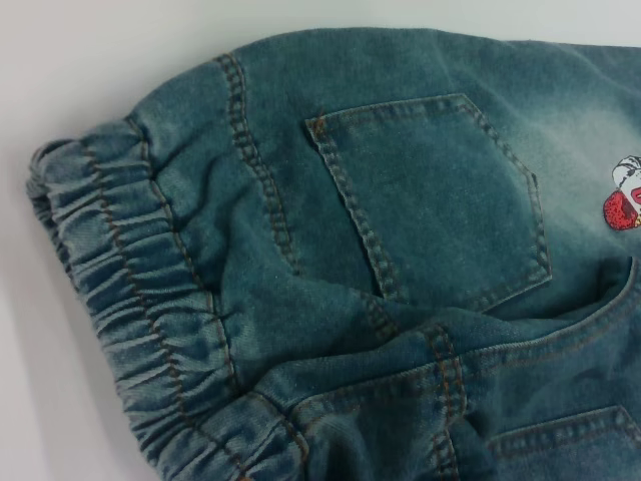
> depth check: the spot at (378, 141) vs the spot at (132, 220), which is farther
the spot at (378, 141)
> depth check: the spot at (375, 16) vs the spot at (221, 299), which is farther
the spot at (375, 16)
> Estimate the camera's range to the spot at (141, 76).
26.8 cm
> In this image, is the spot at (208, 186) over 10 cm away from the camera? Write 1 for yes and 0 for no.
1
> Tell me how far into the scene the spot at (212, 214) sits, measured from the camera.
23.4 cm
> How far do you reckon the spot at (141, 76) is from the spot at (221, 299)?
11.0 cm
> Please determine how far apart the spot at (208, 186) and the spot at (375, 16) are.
16.8 cm
